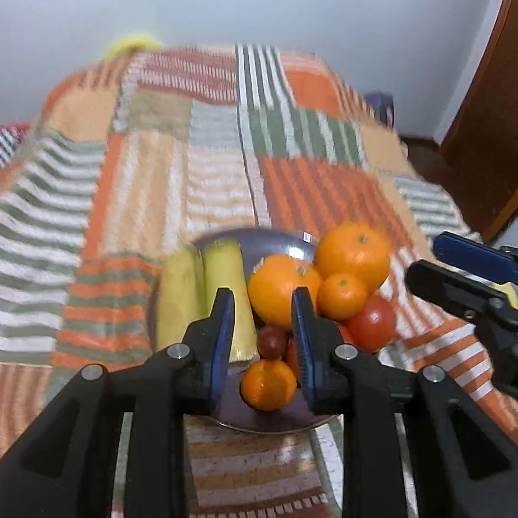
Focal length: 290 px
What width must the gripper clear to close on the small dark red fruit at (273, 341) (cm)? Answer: It measures about 2.1 centimeters.
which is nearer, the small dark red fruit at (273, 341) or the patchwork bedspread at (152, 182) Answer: I'd say the small dark red fruit.
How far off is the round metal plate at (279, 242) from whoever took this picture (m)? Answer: Maybe 0.278 meters.
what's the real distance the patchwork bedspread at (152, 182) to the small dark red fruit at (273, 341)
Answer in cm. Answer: I get 21.7 centimeters.
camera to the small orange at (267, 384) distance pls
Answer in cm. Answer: 16.4 centimeters, roughly.
